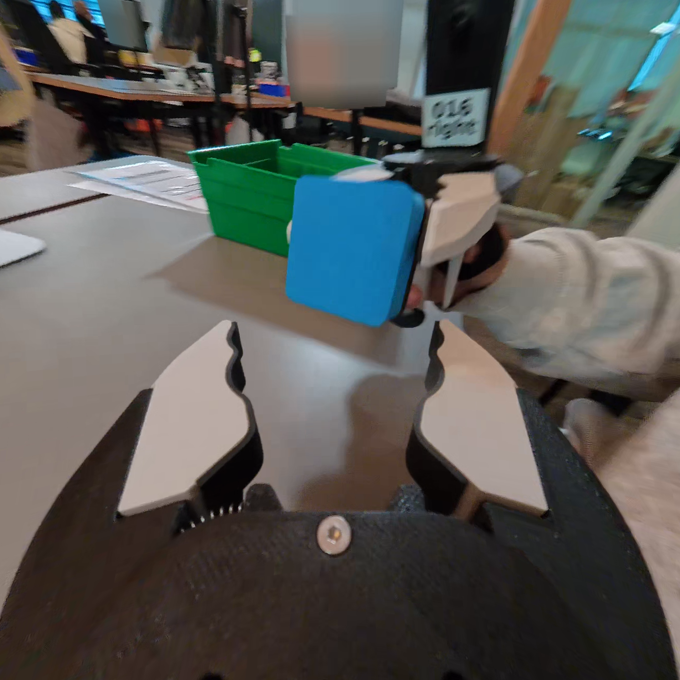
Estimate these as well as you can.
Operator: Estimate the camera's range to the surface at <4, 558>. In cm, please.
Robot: About 13.3 centimeters.
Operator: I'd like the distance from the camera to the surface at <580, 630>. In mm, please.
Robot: It's roughly 40 millimeters from the lens.
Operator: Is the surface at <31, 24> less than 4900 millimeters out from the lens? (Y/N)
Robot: Y.
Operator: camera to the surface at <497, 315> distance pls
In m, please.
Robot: It's roughly 0.252 meters from the lens.
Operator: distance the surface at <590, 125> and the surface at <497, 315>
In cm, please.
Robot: ~515.5 centimeters
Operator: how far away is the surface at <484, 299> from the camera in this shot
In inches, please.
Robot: Depth: 9.5 inches.
